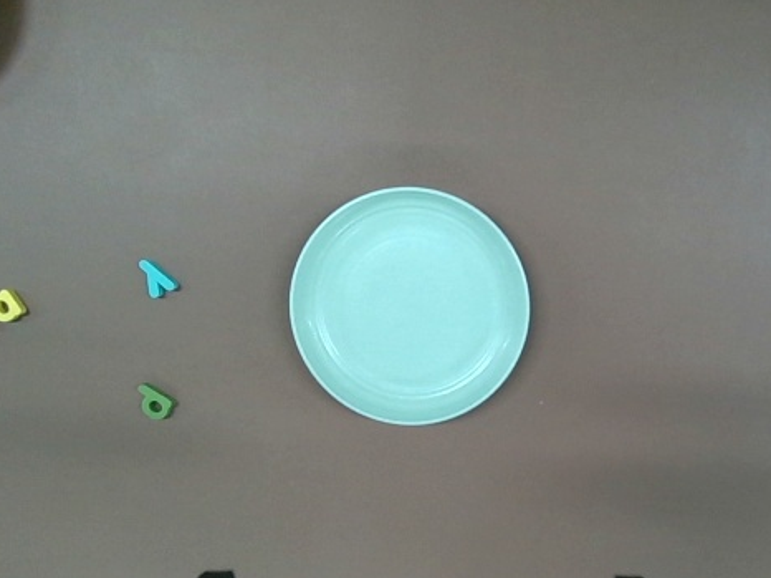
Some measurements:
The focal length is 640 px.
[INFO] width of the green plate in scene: 20.1 cm
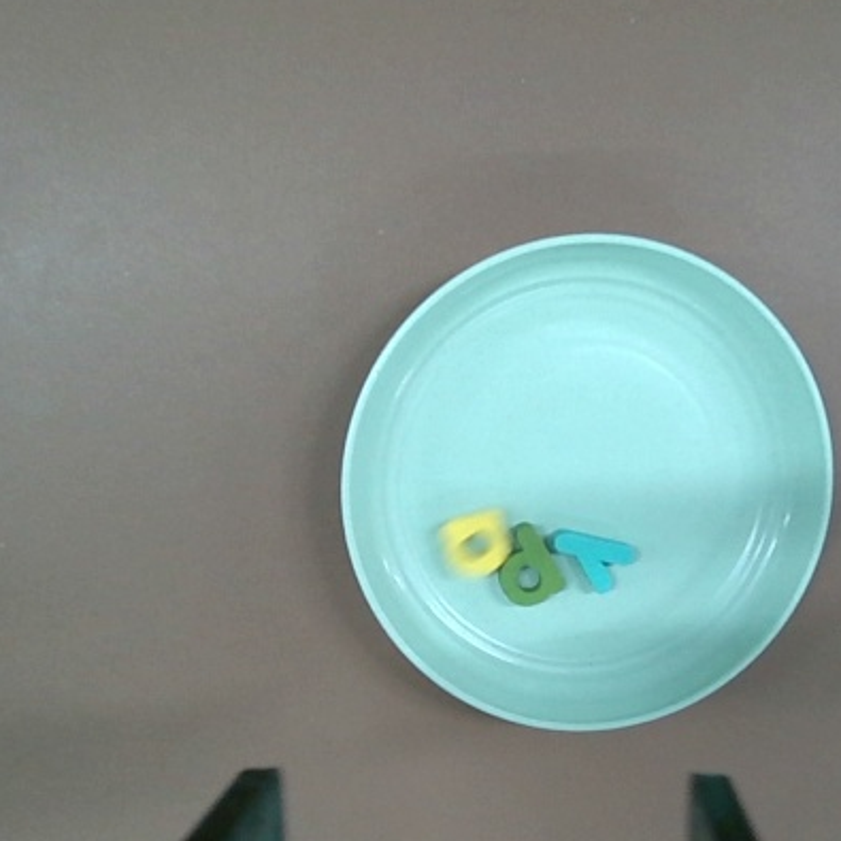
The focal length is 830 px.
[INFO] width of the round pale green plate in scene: 19.7 cm
